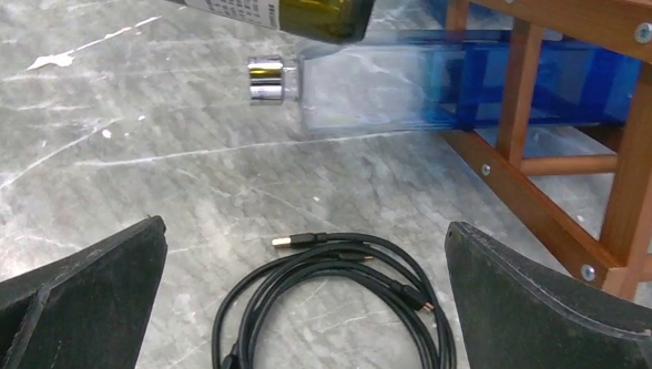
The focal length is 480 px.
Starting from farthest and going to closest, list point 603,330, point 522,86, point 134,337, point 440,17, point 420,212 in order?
point 440,17
point 420,212
point 522,86
point 134,337
point 603,330

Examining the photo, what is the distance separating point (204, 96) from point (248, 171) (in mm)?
75

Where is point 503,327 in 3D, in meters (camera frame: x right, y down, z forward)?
(0.037, 0.030, 0.102)

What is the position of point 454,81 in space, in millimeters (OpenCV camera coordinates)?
(86, -70, 323)

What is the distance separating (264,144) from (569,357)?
1.077 feet

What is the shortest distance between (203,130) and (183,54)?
0.07m

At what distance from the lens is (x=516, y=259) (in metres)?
0.11

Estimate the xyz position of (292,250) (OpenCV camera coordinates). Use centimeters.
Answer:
(-2.5, 4.9, 35.9)

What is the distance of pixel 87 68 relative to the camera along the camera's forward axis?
1.281 feet

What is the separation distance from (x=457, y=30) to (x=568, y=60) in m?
0.08

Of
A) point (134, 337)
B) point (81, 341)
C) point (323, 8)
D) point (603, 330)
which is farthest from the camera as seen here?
point (323, 8)

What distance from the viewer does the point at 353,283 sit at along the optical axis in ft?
1.17

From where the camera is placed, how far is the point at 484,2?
0.982 feet

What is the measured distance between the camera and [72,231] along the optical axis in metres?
0.35

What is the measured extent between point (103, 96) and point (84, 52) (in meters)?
0.05

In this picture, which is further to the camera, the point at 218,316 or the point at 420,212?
the point at 420,212

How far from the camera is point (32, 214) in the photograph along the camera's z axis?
0.35 m

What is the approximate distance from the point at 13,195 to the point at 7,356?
1.069ft

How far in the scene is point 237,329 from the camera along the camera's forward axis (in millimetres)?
336

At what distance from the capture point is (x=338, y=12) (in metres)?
0.20

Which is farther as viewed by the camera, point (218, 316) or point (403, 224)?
point (403, 224)

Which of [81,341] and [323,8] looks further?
[323,8]

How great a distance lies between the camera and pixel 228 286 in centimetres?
34.6
